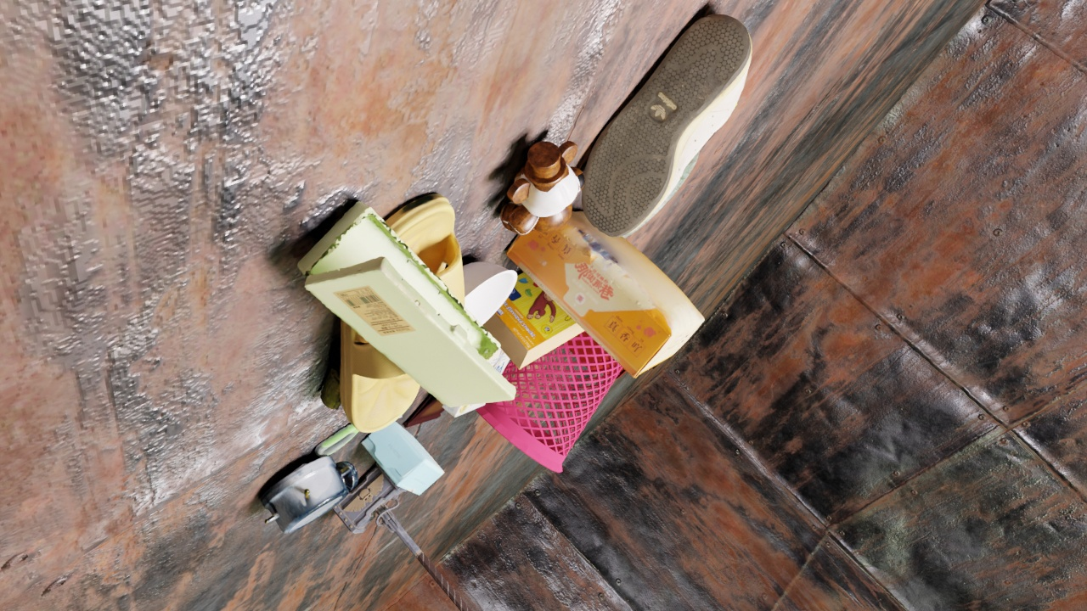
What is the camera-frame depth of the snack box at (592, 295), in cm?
85.8
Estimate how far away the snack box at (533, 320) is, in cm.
92.2
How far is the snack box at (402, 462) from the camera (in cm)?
105.3
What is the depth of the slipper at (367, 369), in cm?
67.1
